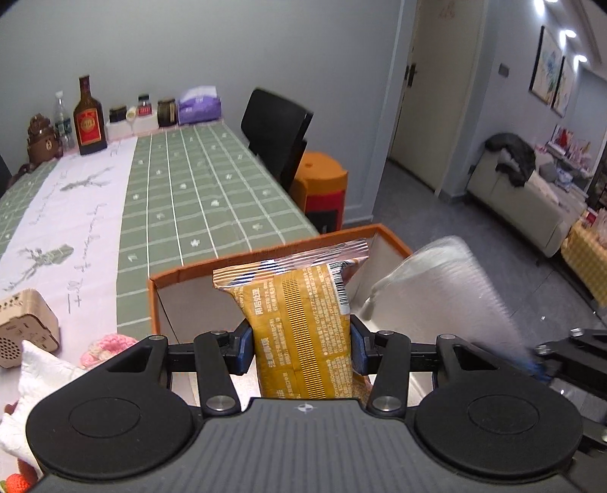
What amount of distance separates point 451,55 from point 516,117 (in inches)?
33.72

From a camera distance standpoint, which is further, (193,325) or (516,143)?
(516,143)

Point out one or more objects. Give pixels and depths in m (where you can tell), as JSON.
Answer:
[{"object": "red toy", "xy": [17, 484]}, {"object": "mesh bag", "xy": [448, 292]}, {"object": "yellow snack packet", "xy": [300, 322], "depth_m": 0.121}, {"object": "wooden speaker", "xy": [27, 326]}, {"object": "white cloth", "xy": [42, 376]}, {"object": "orange-rimmed white box", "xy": [273, 256]}]

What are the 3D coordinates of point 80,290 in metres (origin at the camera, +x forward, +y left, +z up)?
(0.288, 0.299, -0.050)

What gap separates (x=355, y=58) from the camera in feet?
3.289

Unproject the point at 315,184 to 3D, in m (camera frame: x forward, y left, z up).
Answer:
(0.949, -0.036, 0.232)

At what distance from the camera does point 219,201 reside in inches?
18.57

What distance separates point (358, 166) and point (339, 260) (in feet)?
4.543

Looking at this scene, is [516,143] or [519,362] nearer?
[519,362]

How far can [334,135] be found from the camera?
1229 millimetres

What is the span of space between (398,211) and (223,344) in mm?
2012

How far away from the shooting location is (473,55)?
1.492 meters

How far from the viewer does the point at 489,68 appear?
140.8 cm

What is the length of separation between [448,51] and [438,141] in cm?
84.2

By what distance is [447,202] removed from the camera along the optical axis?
85.88 inches

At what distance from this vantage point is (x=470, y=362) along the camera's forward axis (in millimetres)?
79

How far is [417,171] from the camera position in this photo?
2.445 meters

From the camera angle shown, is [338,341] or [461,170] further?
[461,170]
